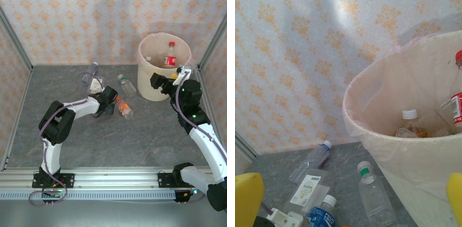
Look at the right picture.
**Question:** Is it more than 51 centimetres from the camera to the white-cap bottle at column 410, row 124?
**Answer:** nope

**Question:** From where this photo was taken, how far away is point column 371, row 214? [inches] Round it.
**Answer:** Depth: 15 inches.

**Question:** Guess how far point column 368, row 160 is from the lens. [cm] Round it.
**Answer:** About 57 centimetres from the camera.

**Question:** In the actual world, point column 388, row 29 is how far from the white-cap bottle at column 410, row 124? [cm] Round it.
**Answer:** It's about 23 centimetres.

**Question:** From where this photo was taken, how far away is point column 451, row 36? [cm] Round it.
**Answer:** About 32 centimetres.

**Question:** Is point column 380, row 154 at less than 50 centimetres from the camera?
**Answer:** yep

